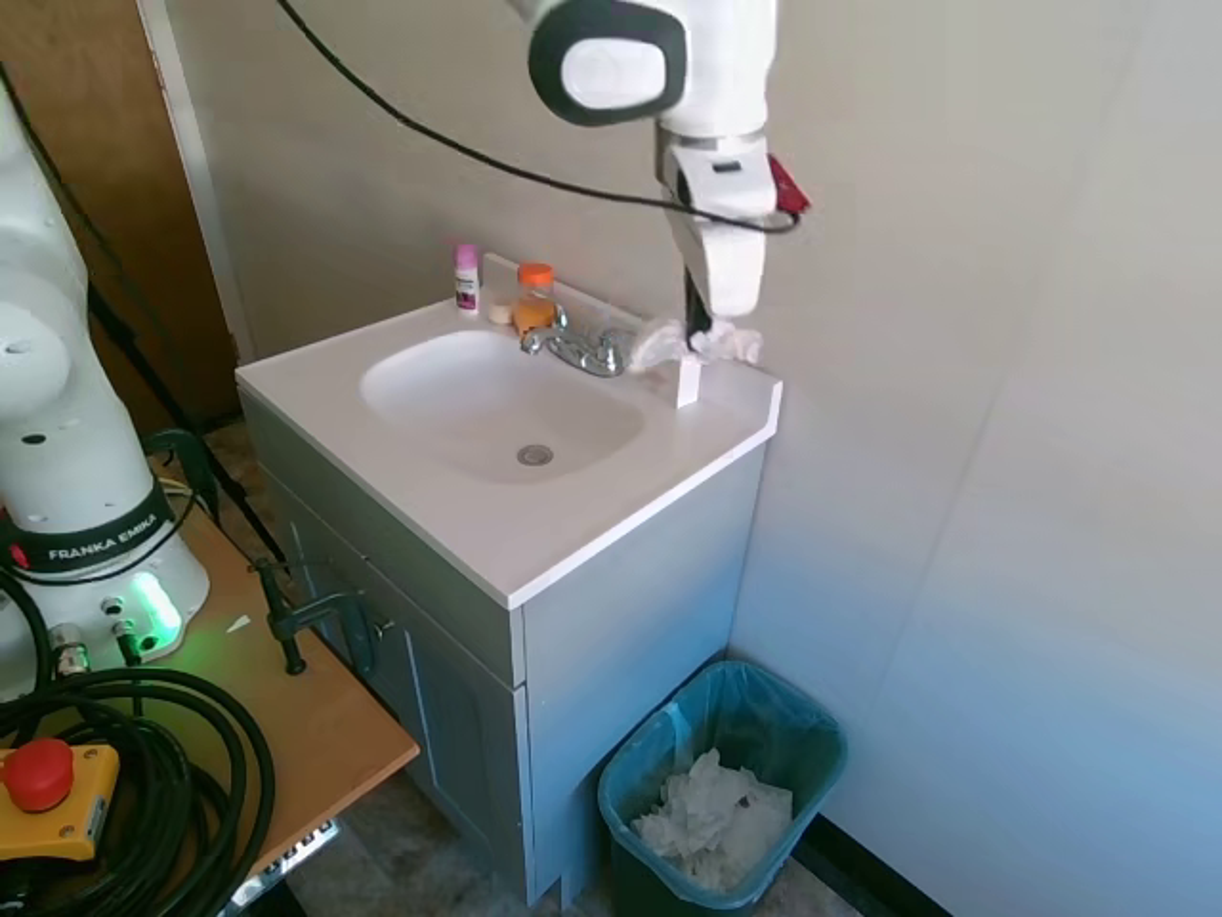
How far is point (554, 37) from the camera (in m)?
0.493
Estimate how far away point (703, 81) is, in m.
0.522
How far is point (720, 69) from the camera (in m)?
0.514
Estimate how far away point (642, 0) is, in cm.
48.6
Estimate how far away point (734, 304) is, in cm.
58.2
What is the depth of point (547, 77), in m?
0.512
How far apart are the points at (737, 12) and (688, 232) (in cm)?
17.2
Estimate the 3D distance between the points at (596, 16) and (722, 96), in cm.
10.5
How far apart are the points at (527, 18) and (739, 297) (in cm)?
27.9
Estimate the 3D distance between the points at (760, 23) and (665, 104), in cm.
8.0
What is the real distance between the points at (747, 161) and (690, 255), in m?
0.097
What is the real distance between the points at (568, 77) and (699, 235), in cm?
14.3
